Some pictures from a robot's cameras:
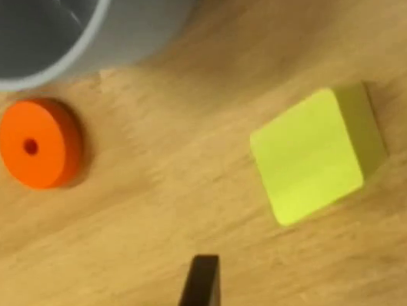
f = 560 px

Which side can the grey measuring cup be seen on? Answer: left
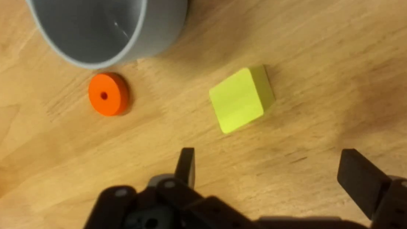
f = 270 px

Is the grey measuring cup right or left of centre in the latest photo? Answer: left
